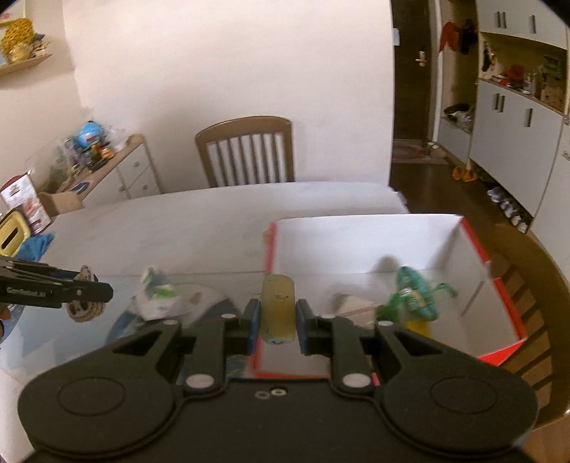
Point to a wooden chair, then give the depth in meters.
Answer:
(246, 155), 1.256 meters

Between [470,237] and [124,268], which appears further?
[124,268]

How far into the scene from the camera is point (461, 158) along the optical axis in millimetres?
2097

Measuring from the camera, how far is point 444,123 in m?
2.243

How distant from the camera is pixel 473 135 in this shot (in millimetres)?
1794

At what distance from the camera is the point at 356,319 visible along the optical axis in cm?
29.8

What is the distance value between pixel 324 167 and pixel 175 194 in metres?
0.877

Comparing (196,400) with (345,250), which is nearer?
(196,400)

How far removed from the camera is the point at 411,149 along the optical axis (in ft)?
8.160

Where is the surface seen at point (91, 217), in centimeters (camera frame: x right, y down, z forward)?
(-58.8, -8.3, 67.7)

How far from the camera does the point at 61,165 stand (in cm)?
85.0

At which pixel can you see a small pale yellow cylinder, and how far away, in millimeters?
[278, 308], 136 millimeters

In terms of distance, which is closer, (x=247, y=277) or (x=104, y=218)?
(x=247, y=277)

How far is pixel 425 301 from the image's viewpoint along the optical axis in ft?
0.943

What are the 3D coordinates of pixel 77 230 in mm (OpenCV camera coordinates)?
(-618, -42, 637)

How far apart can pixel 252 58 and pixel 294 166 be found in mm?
597

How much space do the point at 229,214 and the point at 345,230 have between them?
301mm

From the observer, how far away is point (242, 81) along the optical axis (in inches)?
41.00

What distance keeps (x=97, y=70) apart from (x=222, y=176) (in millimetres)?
946
